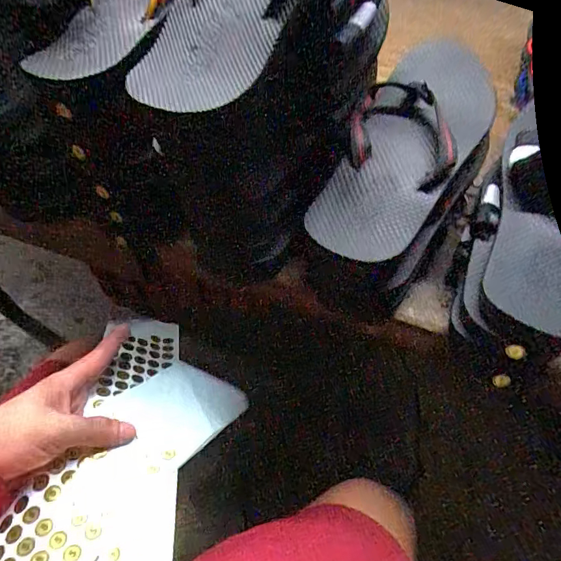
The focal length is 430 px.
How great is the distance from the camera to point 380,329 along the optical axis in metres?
0.44

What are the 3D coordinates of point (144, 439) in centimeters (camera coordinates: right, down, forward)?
(-11.2, 13.0, 35.1)

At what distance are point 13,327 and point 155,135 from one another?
1.04m

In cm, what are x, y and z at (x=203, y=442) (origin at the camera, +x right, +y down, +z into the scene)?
(-6.7, 14.1, 37.1)

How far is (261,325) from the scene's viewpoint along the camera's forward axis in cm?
45.0

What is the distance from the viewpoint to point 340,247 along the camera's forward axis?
315 millimetres

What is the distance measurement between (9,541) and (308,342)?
29.0cm

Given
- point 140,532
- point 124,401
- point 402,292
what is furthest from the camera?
point 402,292

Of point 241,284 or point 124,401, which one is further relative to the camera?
point 241,284

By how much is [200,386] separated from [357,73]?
325 millimetres

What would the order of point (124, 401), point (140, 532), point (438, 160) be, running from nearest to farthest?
point (140, 532) → point (438, 160) → point (124, 401)

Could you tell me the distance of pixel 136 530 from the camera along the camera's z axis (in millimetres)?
298

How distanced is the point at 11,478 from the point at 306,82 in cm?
34.7

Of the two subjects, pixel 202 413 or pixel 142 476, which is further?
pixel 202 413

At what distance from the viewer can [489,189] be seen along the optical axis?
0.39m

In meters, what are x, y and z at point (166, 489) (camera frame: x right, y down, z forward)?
(-0.087, 0.159, 0.326)

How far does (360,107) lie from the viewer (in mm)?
367

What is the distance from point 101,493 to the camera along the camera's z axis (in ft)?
1.02

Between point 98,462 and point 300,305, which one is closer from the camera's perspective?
point 98,462

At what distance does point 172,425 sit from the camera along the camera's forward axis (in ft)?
1.22

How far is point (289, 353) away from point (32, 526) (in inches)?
10.24

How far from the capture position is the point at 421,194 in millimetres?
331

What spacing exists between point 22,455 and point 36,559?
65 millimetres
